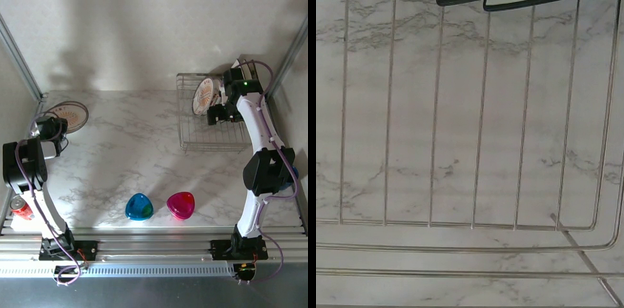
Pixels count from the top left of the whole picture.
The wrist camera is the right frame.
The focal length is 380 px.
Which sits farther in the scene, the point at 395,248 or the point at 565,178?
the point at 565,178

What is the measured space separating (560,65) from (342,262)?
21.8 cm

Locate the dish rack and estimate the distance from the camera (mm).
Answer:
(386, 116), 265 mm

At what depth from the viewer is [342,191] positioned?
0.266 meters

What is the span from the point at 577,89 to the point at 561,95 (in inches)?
0.52

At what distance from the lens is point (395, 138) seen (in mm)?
269

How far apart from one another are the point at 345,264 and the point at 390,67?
5.86 inches

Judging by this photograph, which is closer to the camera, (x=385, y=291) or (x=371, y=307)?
(x=371, y=307)

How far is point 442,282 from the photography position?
28.8 cm

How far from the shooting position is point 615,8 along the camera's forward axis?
11.00 inches

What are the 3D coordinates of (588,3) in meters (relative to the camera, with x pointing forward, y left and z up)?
(0.276, -0.086, 0.109)

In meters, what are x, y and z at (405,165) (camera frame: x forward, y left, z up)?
(0.272, 0.047, -0.008)

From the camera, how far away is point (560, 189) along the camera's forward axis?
29.0 cm

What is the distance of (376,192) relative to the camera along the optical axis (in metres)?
0.271

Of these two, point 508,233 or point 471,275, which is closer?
point 471,275

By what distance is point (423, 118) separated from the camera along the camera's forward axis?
27.0cm

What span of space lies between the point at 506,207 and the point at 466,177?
0.127 feet

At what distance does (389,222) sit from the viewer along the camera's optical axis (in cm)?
27.4
